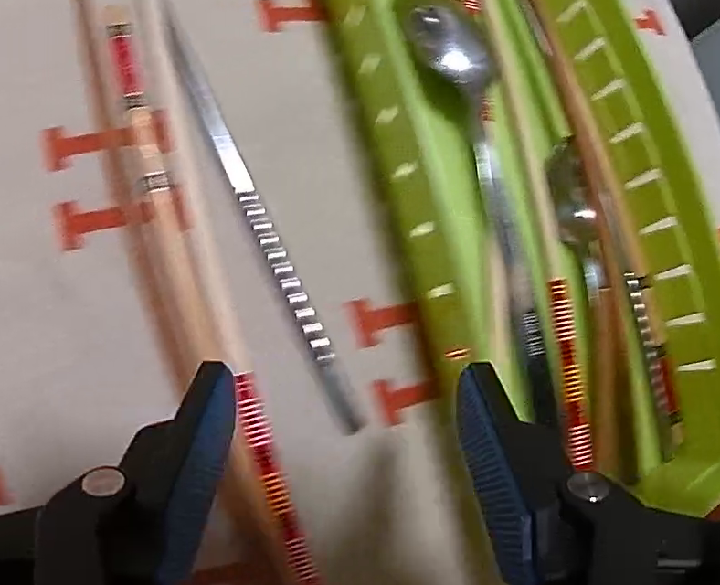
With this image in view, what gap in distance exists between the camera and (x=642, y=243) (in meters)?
0.217

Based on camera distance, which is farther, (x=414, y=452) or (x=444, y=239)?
(x=414, y=452)

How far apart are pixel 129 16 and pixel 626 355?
0.769 feet

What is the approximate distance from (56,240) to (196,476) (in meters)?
0.113

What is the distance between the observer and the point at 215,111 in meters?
0.183

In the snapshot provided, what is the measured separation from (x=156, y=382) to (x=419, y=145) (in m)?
0.108

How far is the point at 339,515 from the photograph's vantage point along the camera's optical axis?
17.6 cm

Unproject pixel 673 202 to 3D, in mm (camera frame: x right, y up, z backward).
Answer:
(127, 33, -199)

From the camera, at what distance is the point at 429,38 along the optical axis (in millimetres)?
198

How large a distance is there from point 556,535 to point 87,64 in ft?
0.649

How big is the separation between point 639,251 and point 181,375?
18.6 centimetres

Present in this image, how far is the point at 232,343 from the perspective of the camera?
0.567 feet

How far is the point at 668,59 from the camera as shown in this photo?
252mm

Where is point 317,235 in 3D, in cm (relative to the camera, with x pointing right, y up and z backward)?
(-1.4, 1.9, -18.8)

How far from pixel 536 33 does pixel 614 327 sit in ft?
0.441

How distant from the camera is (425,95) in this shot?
20.5 cm

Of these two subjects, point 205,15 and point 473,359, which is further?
point 205,15

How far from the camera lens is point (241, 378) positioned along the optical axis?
0.171 m

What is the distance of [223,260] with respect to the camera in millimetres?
178

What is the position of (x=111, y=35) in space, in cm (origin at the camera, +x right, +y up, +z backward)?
(-9.1, 9.3, -17.5)

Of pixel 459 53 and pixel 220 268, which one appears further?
pixel 459 53
